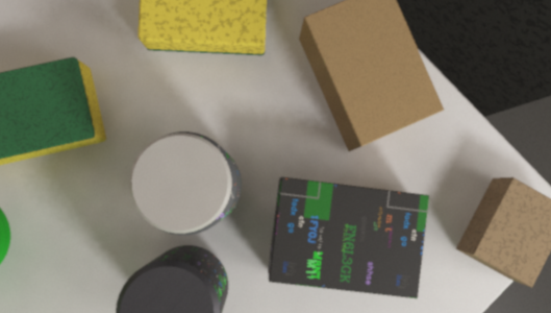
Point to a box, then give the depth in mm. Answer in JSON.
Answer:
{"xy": [514, 230], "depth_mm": 457}

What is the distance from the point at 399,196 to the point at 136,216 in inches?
9.28

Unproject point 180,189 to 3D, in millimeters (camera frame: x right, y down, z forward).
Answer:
(-64, 22, 363)

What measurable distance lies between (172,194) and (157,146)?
34mm

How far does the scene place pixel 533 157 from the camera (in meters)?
1.430

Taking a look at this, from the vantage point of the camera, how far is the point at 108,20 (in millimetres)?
502

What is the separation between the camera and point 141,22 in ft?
1.530

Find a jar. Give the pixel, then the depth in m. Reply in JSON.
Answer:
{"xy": [184, 183], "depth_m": 0.364}

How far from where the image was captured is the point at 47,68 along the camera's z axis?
0.459 metres

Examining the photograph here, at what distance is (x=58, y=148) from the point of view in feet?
1.552

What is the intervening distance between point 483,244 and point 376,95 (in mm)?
160

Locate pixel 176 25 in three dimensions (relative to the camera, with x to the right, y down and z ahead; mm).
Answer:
(-85, -112, 467)

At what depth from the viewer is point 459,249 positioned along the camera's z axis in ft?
1.597

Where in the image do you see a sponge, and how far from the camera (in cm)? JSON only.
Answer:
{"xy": [202, 7], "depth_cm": 46.8}

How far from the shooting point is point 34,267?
487mm

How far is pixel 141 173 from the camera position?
363 mm
